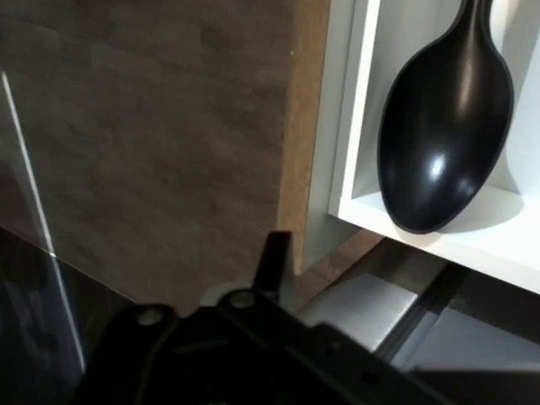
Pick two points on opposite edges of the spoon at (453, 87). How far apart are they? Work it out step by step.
Physical size: about 6.0 cm
Edges: (390, 89), (513, 86)
Size in the image = sqrt((513 - 390)^2 + (89 - 86)^2) = 123 px
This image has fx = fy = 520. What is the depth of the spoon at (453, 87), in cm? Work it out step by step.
Depth = focal length * physical size / size in the image = 520 * 6.0 / 123 = 25.4 cm
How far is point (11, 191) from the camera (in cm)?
209.6
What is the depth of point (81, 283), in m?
2.063
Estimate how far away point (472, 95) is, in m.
0.245
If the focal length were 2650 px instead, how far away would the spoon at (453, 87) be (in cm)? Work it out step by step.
Depth = focal length * physical size / size in the image = 2650 * 6.0 / 123 = 129.3 cm
